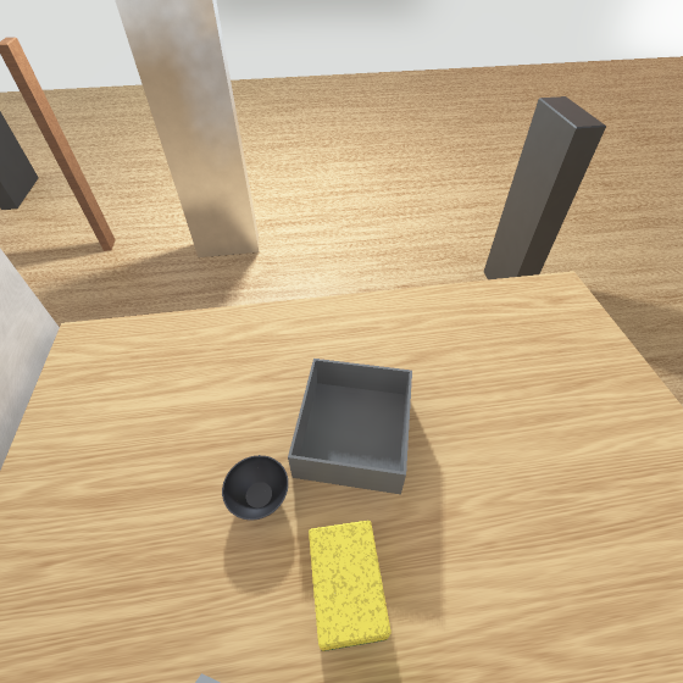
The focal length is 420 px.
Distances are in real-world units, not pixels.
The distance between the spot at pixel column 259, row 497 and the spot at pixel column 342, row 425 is 6.0 inches.
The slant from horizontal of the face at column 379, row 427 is 0 degrees.
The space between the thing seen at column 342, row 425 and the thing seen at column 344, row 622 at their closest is 2.0 inches.
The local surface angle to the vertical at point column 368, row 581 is 90 degrees.
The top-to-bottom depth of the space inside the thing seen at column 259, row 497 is 1.1 inches.
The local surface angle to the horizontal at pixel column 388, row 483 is 90 degrees.
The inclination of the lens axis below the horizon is 49 degrees.
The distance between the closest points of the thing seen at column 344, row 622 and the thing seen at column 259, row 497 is 1.9 inches.
